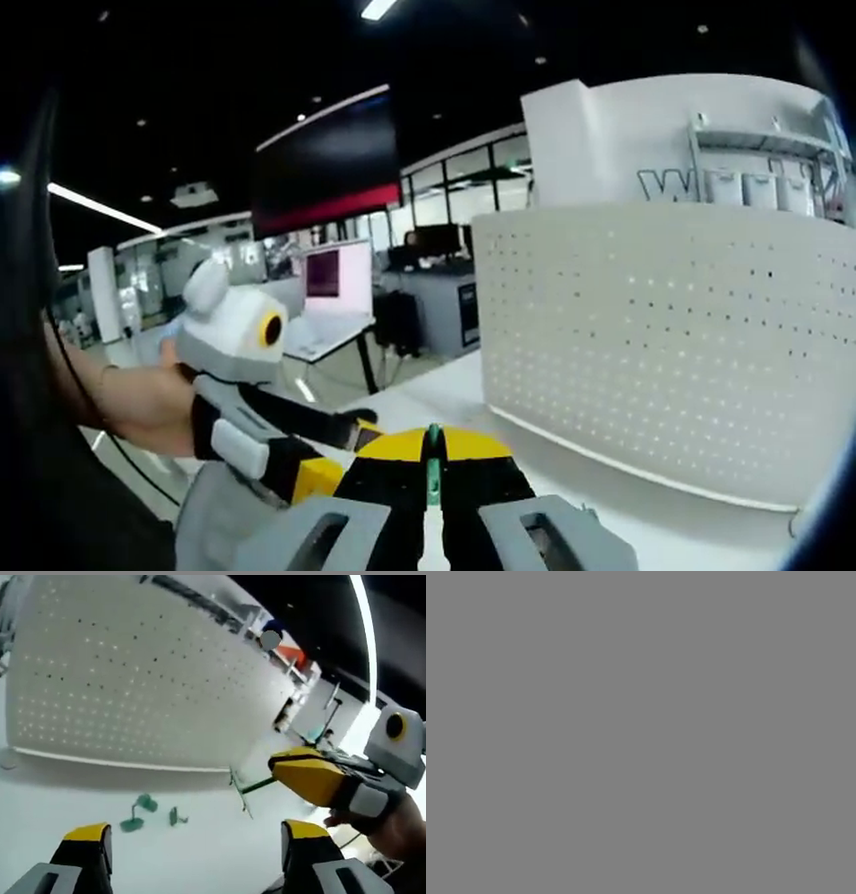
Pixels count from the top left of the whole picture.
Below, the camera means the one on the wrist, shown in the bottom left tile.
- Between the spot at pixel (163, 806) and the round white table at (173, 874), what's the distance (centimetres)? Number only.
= 15.5
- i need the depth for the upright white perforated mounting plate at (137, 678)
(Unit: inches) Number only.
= 12.5
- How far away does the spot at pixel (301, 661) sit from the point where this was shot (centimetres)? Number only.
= 424.2
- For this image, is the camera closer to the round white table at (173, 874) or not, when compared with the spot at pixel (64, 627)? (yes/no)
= no
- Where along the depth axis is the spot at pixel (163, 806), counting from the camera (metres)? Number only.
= 0.373
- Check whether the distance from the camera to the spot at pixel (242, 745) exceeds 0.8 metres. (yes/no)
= no
